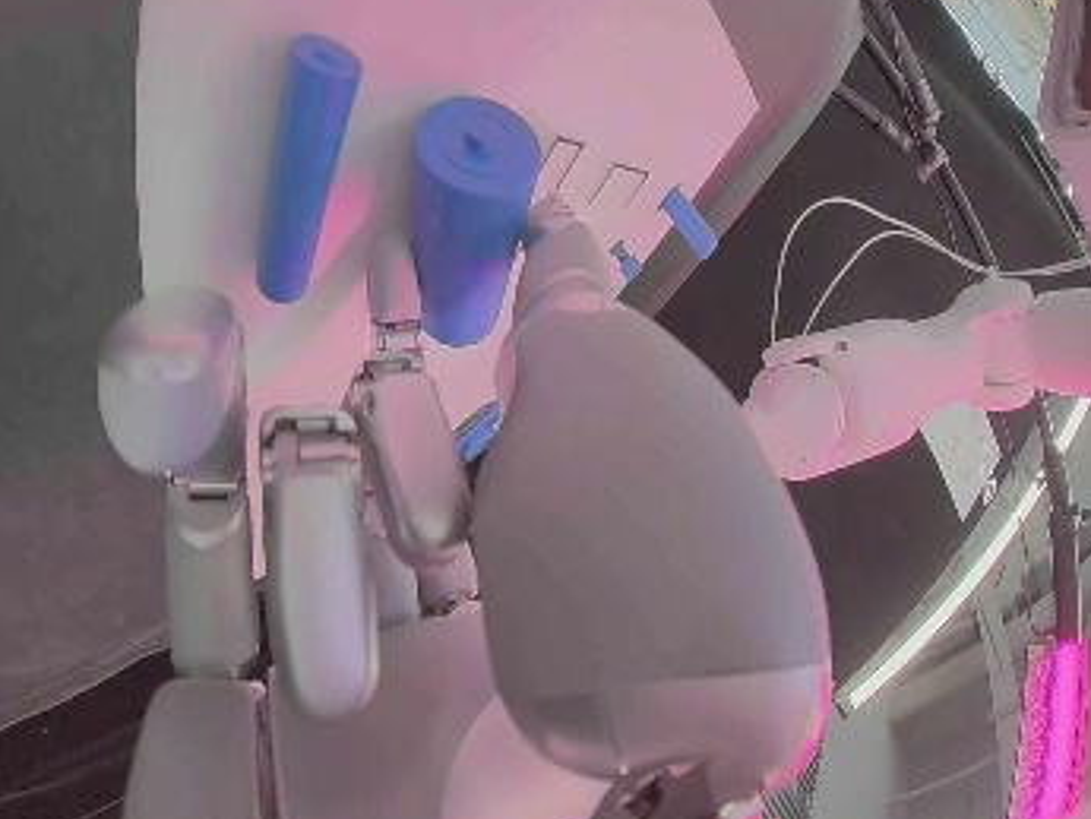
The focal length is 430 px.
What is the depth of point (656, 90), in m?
0.168
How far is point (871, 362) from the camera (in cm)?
30.2
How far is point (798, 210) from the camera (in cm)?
61.5
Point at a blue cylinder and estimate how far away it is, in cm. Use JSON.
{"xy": [320, 83], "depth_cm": 6.6}
